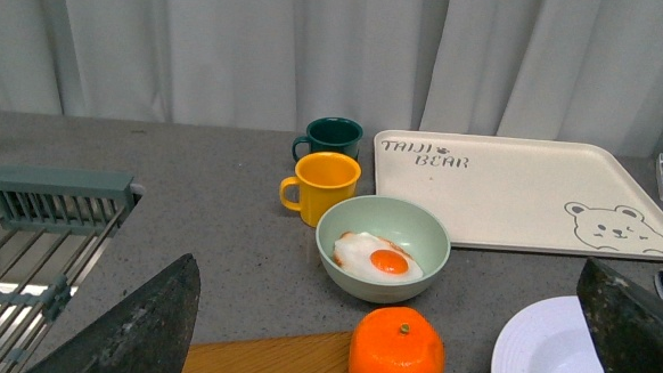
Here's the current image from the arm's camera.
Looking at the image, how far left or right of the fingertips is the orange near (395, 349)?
Right 28 mm.
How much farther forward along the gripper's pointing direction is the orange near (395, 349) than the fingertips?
147 mm.
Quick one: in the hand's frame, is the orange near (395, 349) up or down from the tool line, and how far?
Down 198 mm.
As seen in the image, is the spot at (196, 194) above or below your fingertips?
Above.
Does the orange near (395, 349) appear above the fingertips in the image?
No.
